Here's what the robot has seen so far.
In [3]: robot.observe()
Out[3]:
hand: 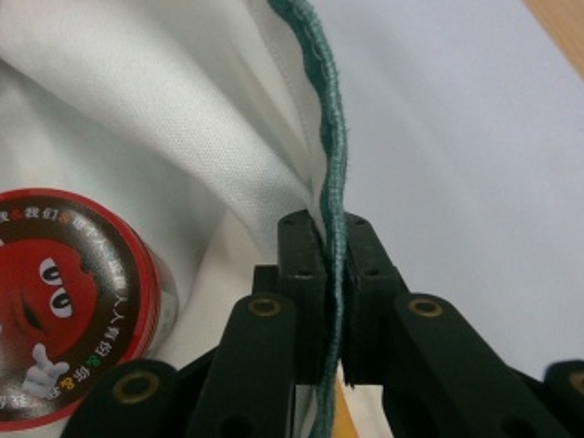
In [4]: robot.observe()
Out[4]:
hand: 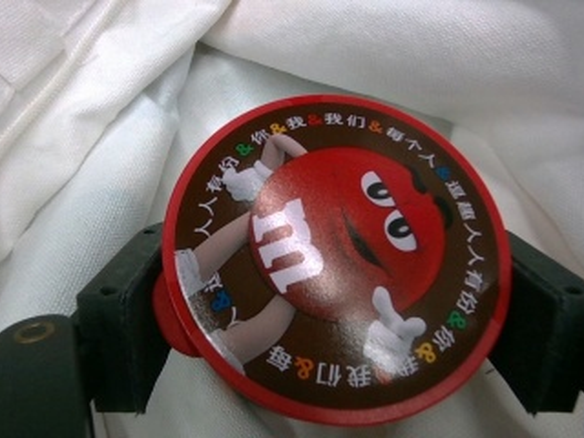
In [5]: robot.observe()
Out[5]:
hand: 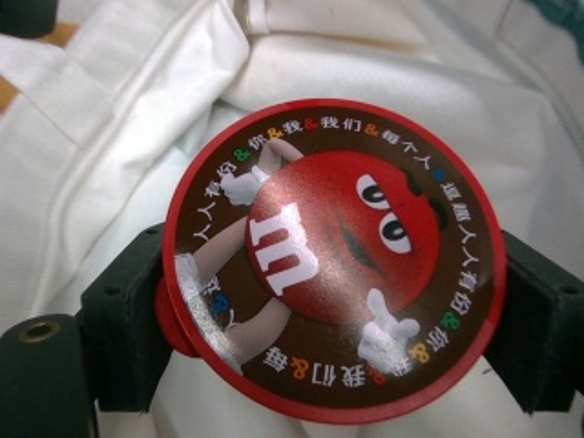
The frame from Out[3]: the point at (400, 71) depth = 0.230 m
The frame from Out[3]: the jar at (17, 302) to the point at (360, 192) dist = 0.155 m
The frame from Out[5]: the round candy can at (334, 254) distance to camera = 0.076 m
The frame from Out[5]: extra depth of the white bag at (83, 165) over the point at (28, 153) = 0.022 m
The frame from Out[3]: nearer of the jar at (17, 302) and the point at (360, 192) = the jar at (17, 302)
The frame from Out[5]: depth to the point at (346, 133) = 0.085 m
